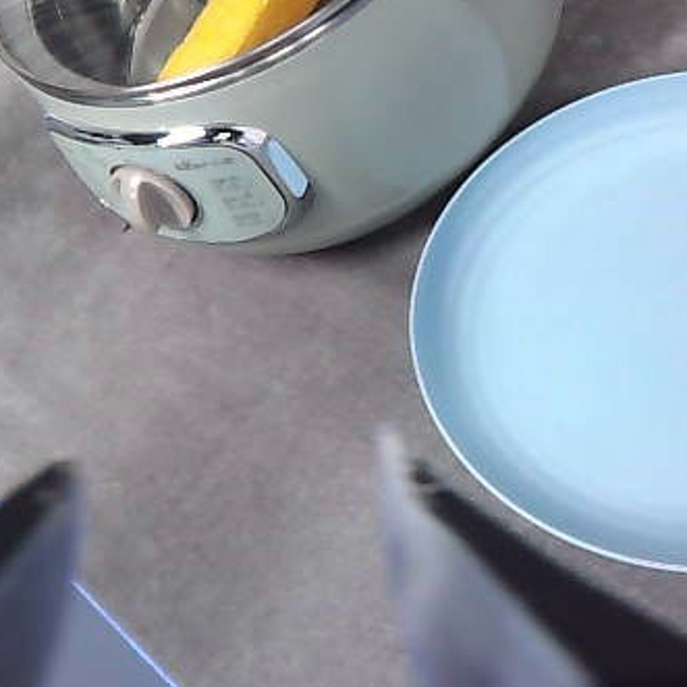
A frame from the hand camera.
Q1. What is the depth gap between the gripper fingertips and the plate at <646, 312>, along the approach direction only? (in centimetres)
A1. 21.9 centimetres

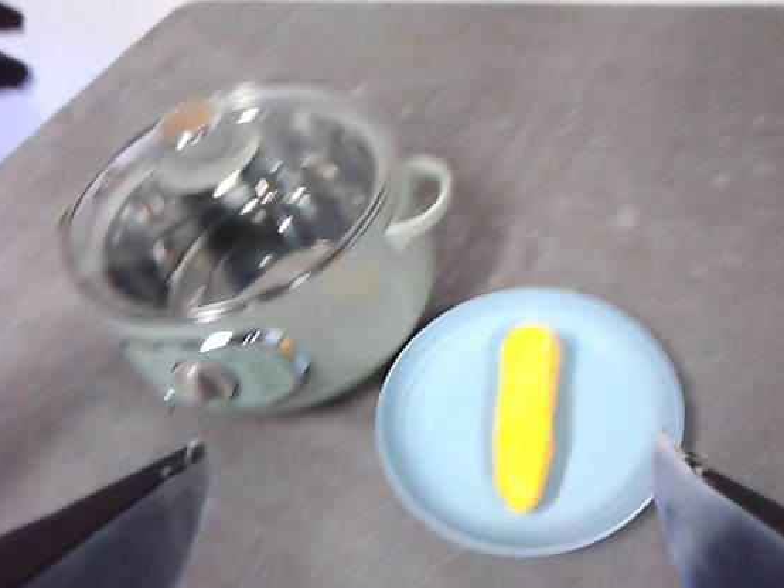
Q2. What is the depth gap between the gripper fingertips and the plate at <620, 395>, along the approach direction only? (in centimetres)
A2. 27.5 centimetres

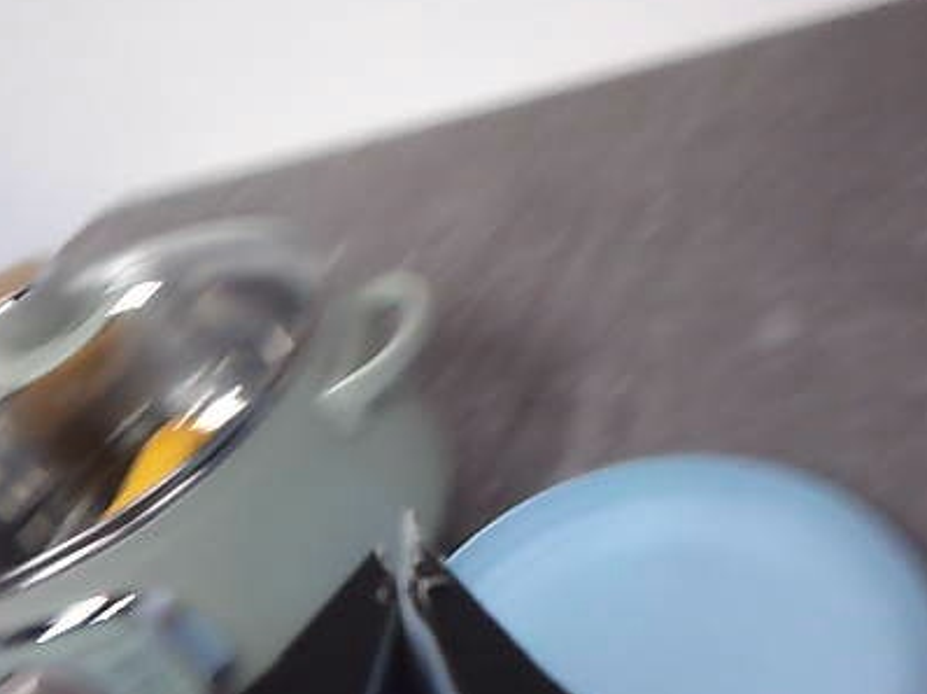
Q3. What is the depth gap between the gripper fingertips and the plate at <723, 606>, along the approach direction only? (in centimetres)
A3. 20.9 centimetres

